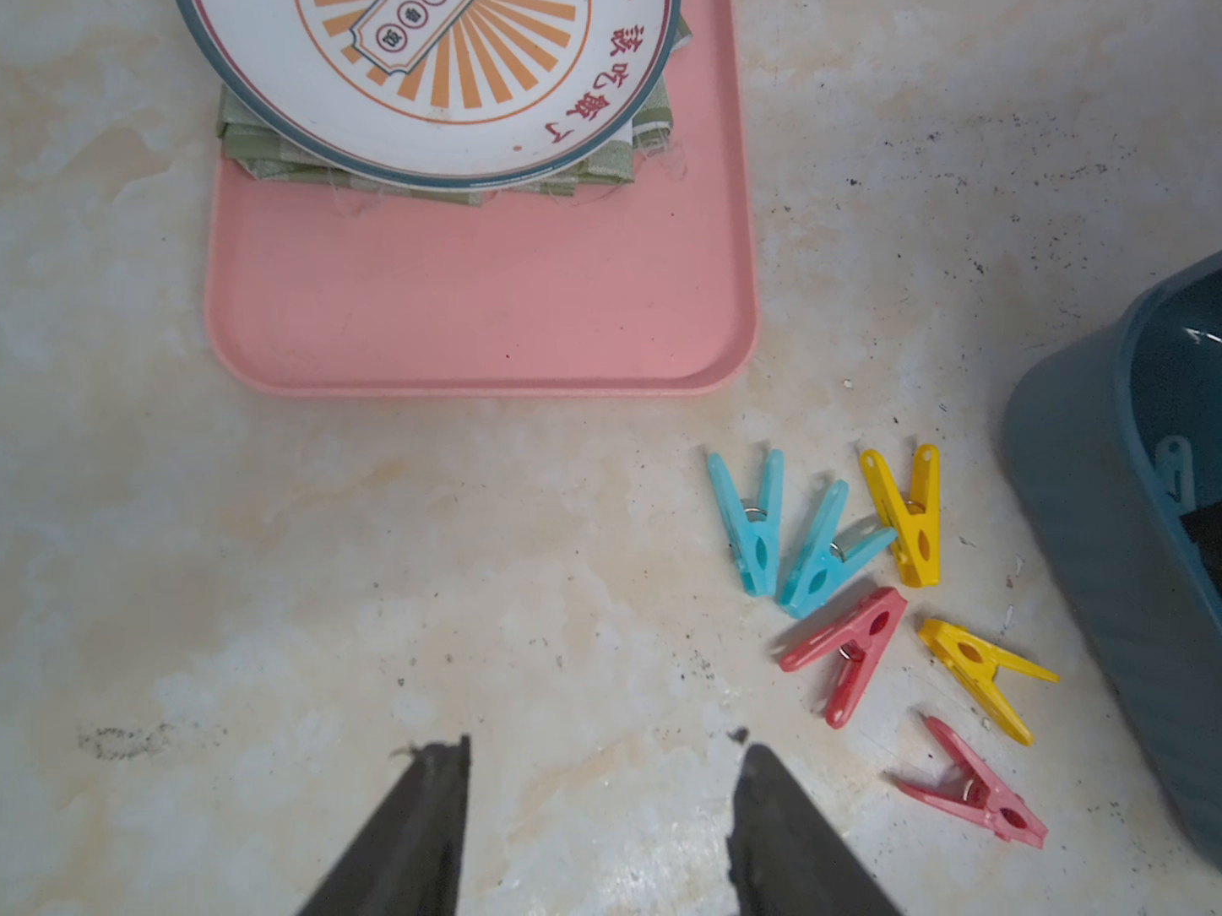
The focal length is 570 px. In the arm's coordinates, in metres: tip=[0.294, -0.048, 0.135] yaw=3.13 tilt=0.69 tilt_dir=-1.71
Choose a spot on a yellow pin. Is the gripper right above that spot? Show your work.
Yellow pin: at (974, 657)
Spot straight below the gripper: (544, 653)
Error right in the picture ≈ 0.171 m
Error up in the picture ≈ -0.003 m
Picture right, in the arm's axes = (cos(yaw), sin(yaw)) = (cos(3.13), sin(3.13)) = (-1.000, 0.012)
Picture up, in the arm's axes = (-sin(yaw), cos(yaw)) = (-0.012, -1.000)
Move = error right · picture right + error up · picture up = 0.171 · (-1.000, 0.012) + (-0.003) · (-0.012, -1.000) = (-0.171, 0.005) m
Target = tip + move = (0.294, -0.048) + (-0.171, 0.005) = (0.123, -0.043) m
Length of the move = √((-0.171)² + 0.005²) = 0.171 m
Lined up (within 0.02 m)? 0.171 ≥ 0.02, so no
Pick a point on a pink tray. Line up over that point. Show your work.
Pink tray: at (366, 295)
Spot straight below the gripper: (544, 653)
Error right in the picture ≈ -0.074 m
Error up in the picture ≈ 0.131 m
Picture right, in the arm's axes = (cos(yaw), sin(yaw)) = (cos(3.13), sin(3.13)) = (-1.000, 0.012)
Picture up, in the arm's axes = (-sin(yaw), cos(yaw)) = (-0.012, -1.000)
Move = error right · picture right + error up · picture up = -0.074 · (-1.000, 0.012) + 0.131 · (-0.012, -1.000) = (0.072, -0.132) m
Target = tip + move = (0.294, -0.048) + (0.072, -0.132) = (0.366, -0.180) m
Length of the move = √(0.072² + (-0.132)²) = 0.150 m
Lined up before moving (within 0.02 m)? 0.150 ≥ 0.02, so no
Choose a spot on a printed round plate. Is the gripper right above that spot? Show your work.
Printed round plate: at (444, 41)
Spot straight below the gripper: (544, 653)
Error right in the picture ≈ -0.045 m
Error up in the picture ≈ 0.229 m
Picture right, in the arm's axes = (cos(yaw), sin(yaw)) = (cos(3.13), sin(3.13)) = (-1.000, 0.012)
Picture up, in the arm's axes = (-sin(yaw), cos(yaw)) = (-0.012, -1.000)
Move = error right · picture right + error up · picture up = -0.045 · (-1.000, 0.012) + 0.229 · (-0.012, -1.000) = (0.042, -0.230) m
Target = tip + move = (0.294, -0.048) + (0.042, -0.230) = (0.336, -0.278) m
Length of the move = √(0.042² + (-0.230)²) = 0.234 m
Lined up (within 0.02 m)? 0.234 ≥ 0.02, so no
